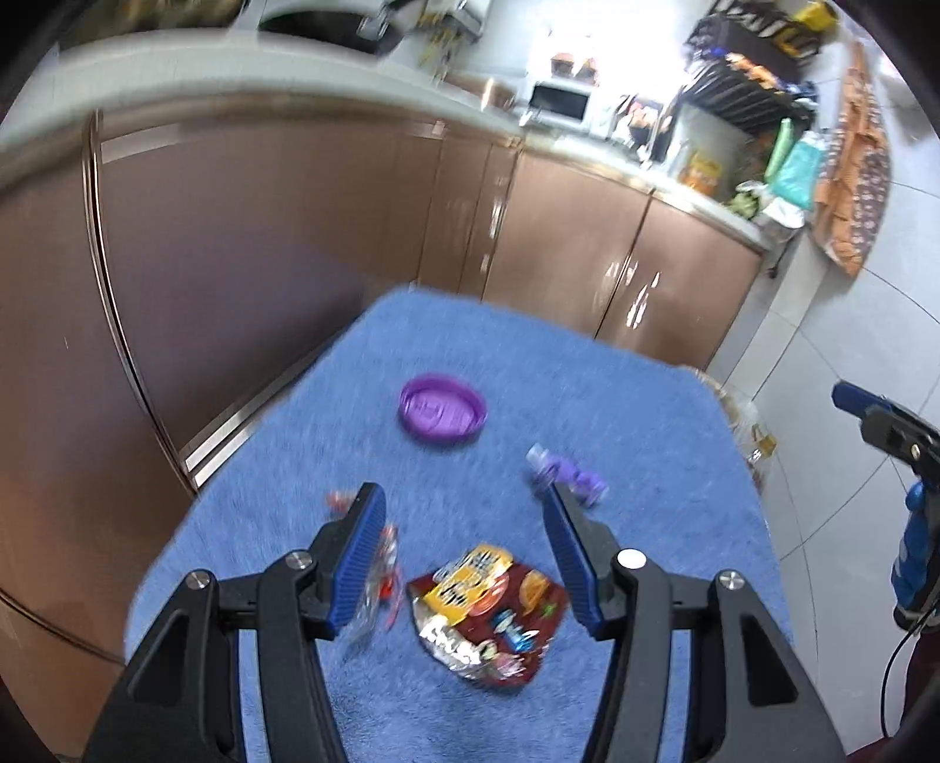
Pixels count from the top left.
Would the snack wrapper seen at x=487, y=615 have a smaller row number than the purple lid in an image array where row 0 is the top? no
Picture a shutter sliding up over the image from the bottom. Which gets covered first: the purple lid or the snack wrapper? the snack wrapper
